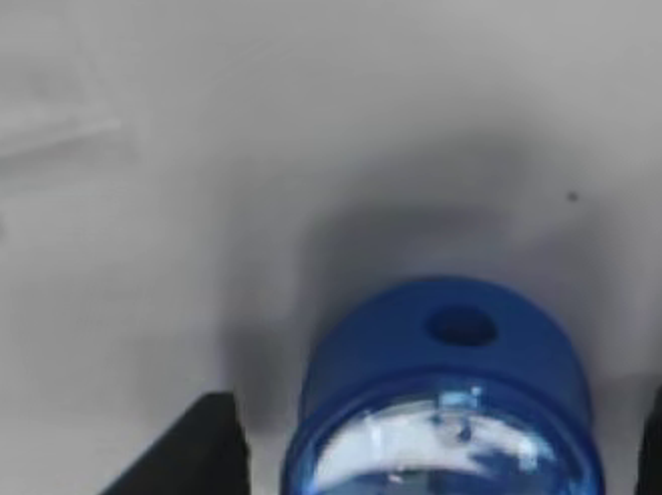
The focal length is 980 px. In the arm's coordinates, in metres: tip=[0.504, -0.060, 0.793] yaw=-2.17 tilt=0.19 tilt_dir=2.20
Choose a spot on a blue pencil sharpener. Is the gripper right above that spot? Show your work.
Blue pencil sharpener: at (443, 451)
Going straight down, the gripper lands at: (437, 421)
Gap right in the image ~ 0.002 m
Gap up in the image ~ 0.008 m (as if seen from straight overhead; perspective puts the point's pixel below the landing spot)
Image right, in the arm's axes = (cos(yaw), sin(yaw)) = (cos(-2.17), sin(-2.17)) = (-0.564, -0.826)
Image up, in the arm's axes = (-sin(yaw), cos(yaw)) = (0.826, -0.564)
Move = gap right * image right + gap up * image up = 0.002 * (-0.564, -0.826) + 0.008 * (0.826, -0.564) = (0.005, -0.006) m
Goal = tip + move = (0.504, -0.060) + (0.005, -0.006) = (0.509, -0.066) m
Distance to move = sqrt(0.005**2 + (-0.006)**2) = 0.008 m
Lined up (within 0.02 m)? 0.008 < 0.02, so yes
